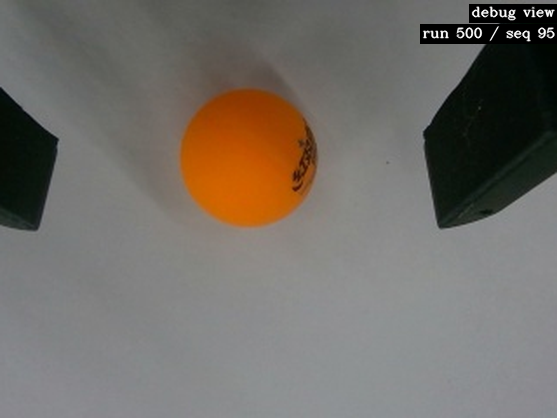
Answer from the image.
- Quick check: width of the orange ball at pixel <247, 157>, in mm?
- 38 millimetres.
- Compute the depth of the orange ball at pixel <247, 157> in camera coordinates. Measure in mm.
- 100 millimetres.
